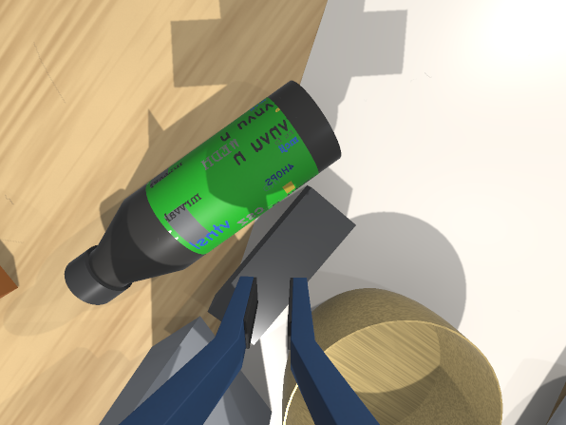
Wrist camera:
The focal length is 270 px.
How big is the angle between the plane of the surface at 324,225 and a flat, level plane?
Approx. 0°

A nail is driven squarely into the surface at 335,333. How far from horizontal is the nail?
Approx. 1°

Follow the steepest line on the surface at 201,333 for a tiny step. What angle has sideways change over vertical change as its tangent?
Approx. 14°

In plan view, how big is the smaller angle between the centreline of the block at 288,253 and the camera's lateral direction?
Approx. 50°

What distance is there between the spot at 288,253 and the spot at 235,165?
Approx. 6.4 cm

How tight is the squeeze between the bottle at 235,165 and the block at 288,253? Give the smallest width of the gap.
Approx. 0.5 cm

